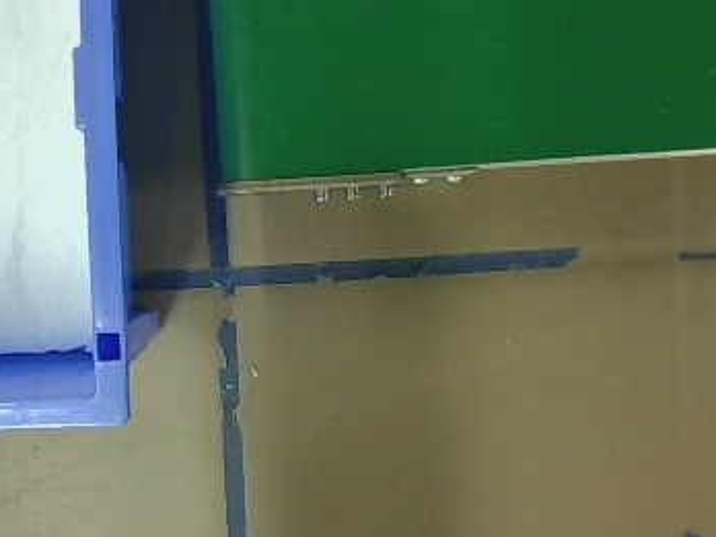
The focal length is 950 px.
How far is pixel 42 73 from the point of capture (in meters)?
0.442

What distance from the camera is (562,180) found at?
0.506 meters

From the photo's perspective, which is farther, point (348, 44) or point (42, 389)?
point (348, 44)

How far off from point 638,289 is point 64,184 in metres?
0.296

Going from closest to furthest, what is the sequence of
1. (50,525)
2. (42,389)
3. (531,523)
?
1. (42,389)
2. (50,525)
3. (531,523)

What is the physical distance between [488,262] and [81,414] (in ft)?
0.787

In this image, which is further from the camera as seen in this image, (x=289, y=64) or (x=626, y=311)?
(x=626, y=311)

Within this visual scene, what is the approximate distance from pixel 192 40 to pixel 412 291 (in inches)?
6.70

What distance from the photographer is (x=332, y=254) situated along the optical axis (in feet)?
1.613

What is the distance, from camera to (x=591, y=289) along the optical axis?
50.9 cm

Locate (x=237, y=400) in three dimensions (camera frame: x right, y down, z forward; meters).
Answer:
(-0.062, 0.068, 0.487)

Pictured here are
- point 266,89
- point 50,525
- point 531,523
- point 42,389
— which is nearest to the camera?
point 42,389

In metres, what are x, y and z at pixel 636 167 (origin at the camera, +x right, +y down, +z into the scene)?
(0.143, -0.052, 0.511)

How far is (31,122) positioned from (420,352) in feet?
0.739

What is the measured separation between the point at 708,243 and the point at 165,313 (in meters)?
0.284

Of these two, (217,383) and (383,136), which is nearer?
(383,136)

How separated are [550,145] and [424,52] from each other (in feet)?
0.225

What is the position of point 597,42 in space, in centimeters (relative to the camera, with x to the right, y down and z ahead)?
(10.4, -9.9, 43.4)

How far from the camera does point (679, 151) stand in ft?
1.446

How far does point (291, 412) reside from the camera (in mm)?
490

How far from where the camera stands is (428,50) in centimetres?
42.4

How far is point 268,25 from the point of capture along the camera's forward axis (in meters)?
0.415

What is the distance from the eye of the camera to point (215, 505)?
1.594 ft
